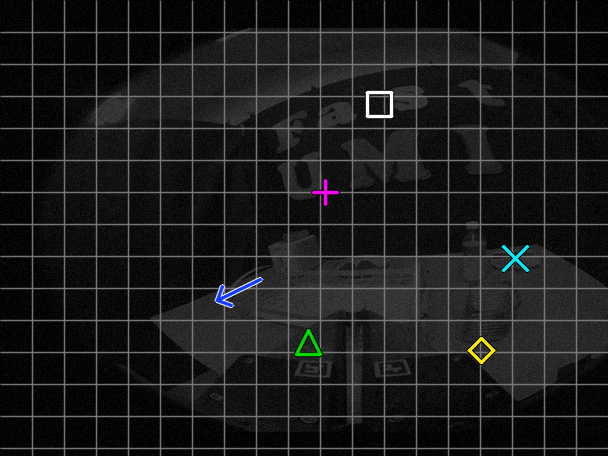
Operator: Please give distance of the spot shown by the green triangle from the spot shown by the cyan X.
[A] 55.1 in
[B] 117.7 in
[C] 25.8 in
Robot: [C]
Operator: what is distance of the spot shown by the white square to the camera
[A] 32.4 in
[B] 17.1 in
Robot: [A]
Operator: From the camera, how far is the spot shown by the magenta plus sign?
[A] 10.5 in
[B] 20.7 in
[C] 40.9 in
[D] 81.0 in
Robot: [C]
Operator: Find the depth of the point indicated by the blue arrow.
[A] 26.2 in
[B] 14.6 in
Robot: [A]
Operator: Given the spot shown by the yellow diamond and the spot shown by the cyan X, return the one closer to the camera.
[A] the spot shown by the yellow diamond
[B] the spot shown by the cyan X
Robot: [A]
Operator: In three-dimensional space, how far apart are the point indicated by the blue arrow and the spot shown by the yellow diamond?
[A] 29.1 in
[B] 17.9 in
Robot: [A]
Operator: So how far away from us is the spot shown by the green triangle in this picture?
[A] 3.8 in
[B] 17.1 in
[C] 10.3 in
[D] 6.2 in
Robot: [A]
